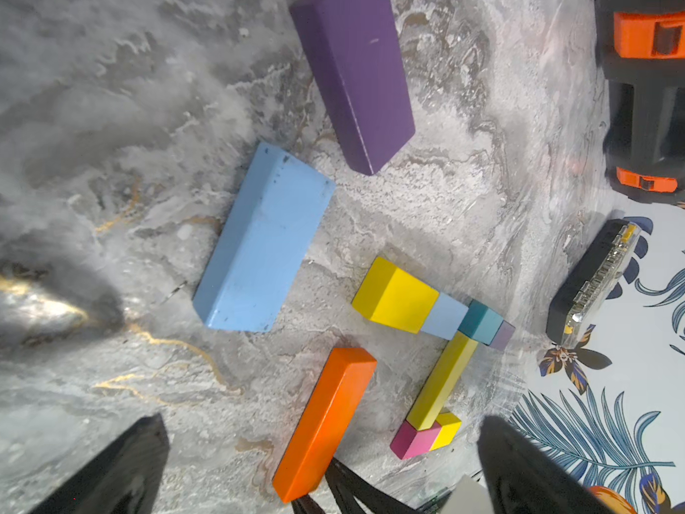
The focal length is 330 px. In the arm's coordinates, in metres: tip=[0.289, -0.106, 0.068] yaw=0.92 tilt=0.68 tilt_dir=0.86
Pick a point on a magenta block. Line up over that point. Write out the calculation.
Magenta block: at (413, 441)
Where the gripper would land: (230, 323)
Offset right in the picture ~ 0.140 m
Offset up in the picture ~ -0.192 m
Picture right, in the arm's axes = (cos(yaw), sin(yaw)) = (cos(0.92), sin(0.92)) = (0.606, 0.796)
Picture up, in the arm's axes = (-sin(yaw), cos(yaw)) = (-0.796, 0.606)
Move = offset right * picture right + offset up * picture up = 0.140 * (0.606, 0.796) + (-0.192) * (-0.796, 0.606) = (0.238, -0.005) m
Target = tip + move = (0.289, -0.106) + (0.238, -0.005) = (0.527, -0.111) m
Distance to move = sqrt(0.238**2 + (-0.005)**2) = 0.238 m
Lined up already (within 0.02 m)? 0.238 >= 0.02, so no
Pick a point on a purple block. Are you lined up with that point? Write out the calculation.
Purple block: at (344, 22)
Where the gripper would land: (230, 323)
Offset right in the picture ~ 0.043 m
Offset up in the picture ~ 0.097 m
Picture right, in the arm's axes = (cos(yaw), sin(yaw)) = (cos(0.92), sin(0.92)) = (0.606, 0.796)
Picture up, in the arm's axes = (-sin(yaw), cos(yaw)) = (-0.796, 0.606)
Move = offset right * picture right + offset up * picture up = 0.043 * (0.606, 0.796) + 0.097 * (-0.796, 0.606) = (-0.051, 0.093) m
Target = tip + move = (0.289, -0.106) + (-0.051, 0.093) = (0.238, -0.013) m
Distance to move = sqrt((-0.051)**2 + 0.093**2) = 0.106 m
Lined up (within 0.02 m)? 0.106 >= 0.02, so no
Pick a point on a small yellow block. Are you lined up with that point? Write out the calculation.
Small yellow block: at (446, 430)
Where the gripper would land: (230, 323)
Offset right in the picture ~ 0.203 m
Offset up in the picture ~ -0.237 m
Picture right, in the arm's axes = (cos(yaw), sin(yaw)) = (cos(0.92), sin(0.92)) = (0.606, 0.796)
Picture up, in the arm's axes = (-sin(yaw), cos(yaw)) = (-0.796, 0.606)
Move = offset right * picture right + offset up * picture up = 0.203 * (0.606, 0.796) + (-0.237) * (-0.796, 0.606) = (0.312, 0.018) m
Target = tip + move = (0.289, -0.106) + (0.312, 0.018) = (0.601, -0.088) m
Distance to move = sqrt(0.312**2 + 0.018**2) = 0.313 m
Lined up (within 0.02 m)? 0.313 >= 0.02, so no
